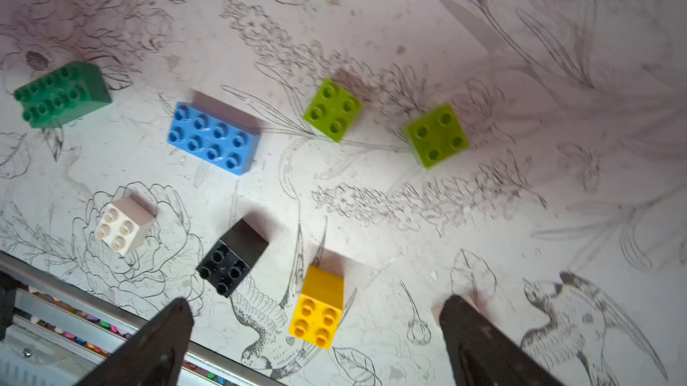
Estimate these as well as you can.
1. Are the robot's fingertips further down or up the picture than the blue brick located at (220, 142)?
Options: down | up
down
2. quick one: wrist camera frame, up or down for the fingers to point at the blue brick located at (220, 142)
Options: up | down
up
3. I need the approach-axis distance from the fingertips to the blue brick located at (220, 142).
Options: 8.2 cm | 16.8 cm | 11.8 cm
11.8 cm
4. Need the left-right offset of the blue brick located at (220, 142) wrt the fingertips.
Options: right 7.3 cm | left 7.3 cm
left 7.3 cm
